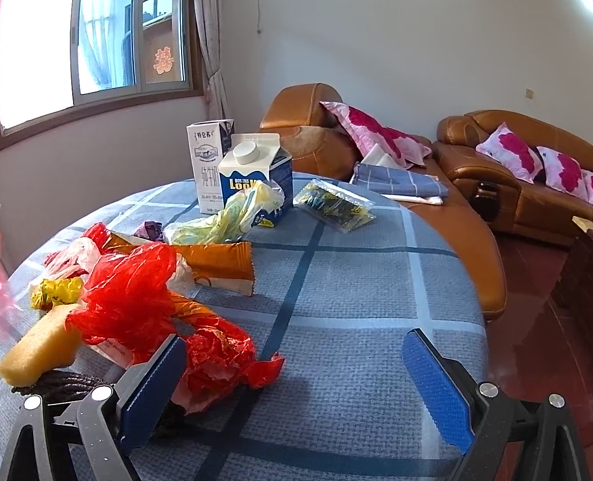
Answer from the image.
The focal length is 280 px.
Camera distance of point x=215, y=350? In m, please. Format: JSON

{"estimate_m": 0.130}

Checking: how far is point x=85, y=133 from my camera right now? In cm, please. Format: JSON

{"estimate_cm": 116.6}

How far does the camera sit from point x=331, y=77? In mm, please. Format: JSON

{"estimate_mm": 2206}

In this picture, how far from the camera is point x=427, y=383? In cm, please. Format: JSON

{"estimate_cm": 8.4}

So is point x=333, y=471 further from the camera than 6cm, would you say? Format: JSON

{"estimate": true}

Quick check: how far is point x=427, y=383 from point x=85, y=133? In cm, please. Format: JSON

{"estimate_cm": 177.5}

